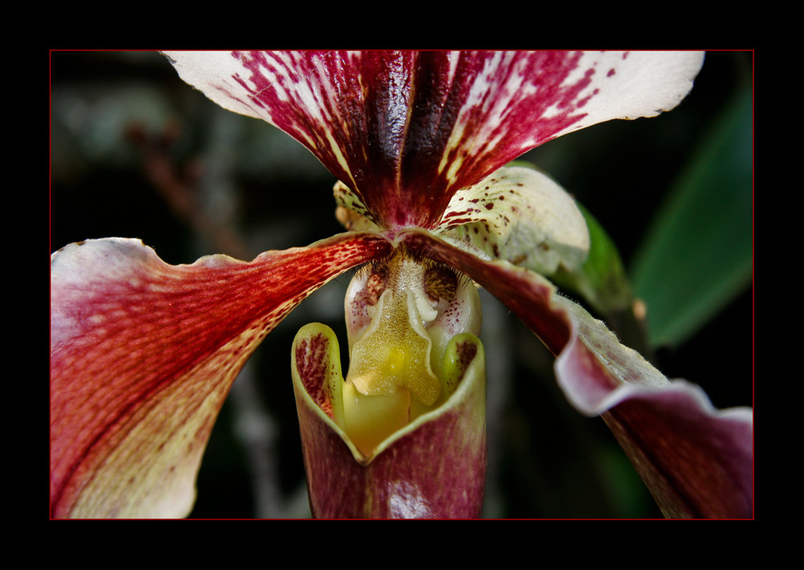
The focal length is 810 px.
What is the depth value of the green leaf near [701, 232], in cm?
13.5
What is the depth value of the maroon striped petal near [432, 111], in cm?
8.7
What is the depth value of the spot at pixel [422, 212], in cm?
9.4
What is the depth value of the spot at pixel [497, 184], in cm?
10.0
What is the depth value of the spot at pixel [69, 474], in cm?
9.3
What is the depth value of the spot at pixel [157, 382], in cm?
9.4
